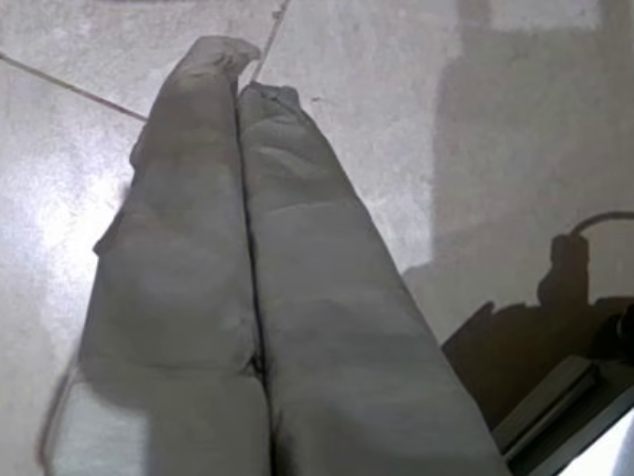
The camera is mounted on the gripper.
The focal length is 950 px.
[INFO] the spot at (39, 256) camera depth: 61.8cm
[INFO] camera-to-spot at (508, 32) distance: 68.1cm
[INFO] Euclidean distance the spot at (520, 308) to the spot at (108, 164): 30.4cm
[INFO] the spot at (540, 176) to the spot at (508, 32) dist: 10.4cm
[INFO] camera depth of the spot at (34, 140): 61.3cm
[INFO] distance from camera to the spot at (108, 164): 62.6cm
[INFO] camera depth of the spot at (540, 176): 69.0cm
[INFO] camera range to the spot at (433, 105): 67.2cm
